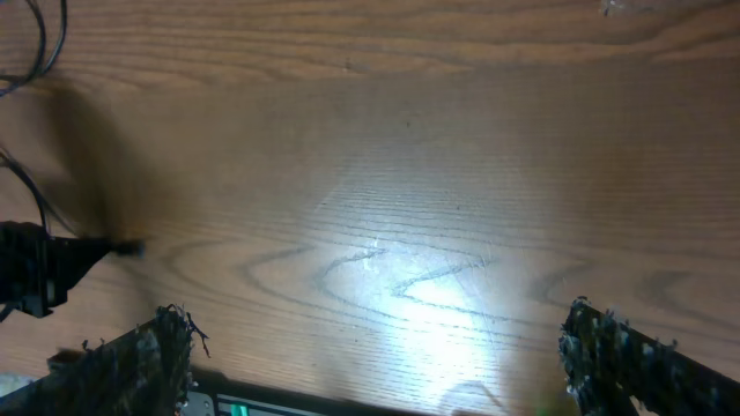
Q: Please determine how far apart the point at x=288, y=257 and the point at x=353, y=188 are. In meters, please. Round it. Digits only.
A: 0.12
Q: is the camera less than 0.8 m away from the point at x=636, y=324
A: yes
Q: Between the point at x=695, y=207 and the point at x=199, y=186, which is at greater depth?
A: point at x=199, y=186
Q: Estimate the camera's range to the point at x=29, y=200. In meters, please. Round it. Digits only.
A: 0.52
